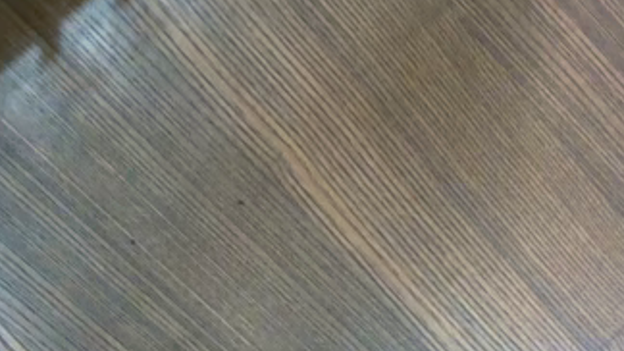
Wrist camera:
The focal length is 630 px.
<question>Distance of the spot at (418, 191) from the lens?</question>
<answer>Approx. 10.5 in.</answer>
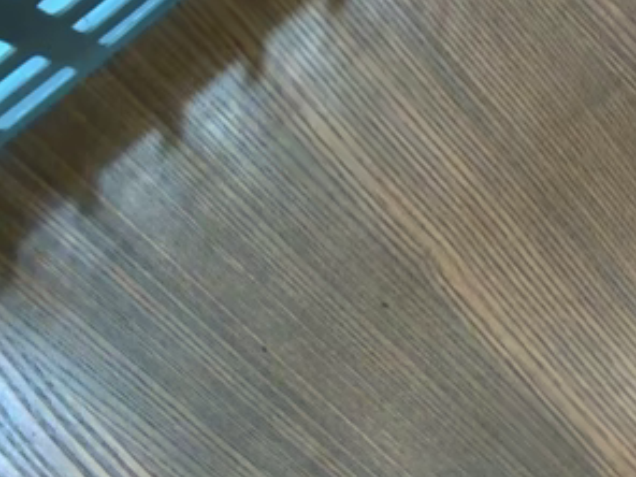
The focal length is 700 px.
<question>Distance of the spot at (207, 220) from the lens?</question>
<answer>Approx. 10.1 in.</answer>
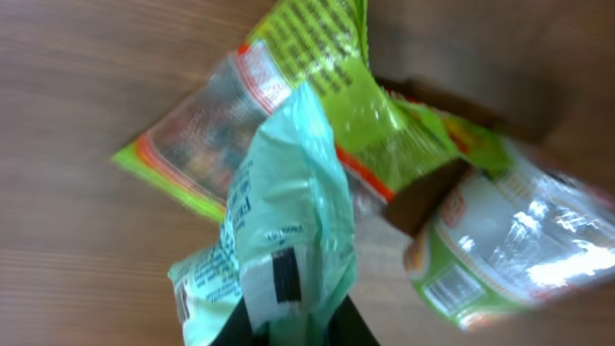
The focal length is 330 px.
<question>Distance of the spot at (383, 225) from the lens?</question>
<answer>Approx. 9.9 in.</answer>
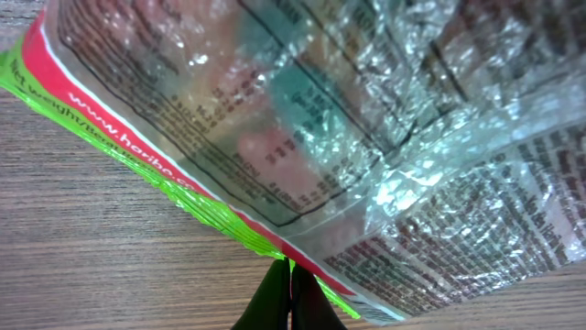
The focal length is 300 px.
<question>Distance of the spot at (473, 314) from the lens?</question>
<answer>Approx. 5.6 in.</answer>
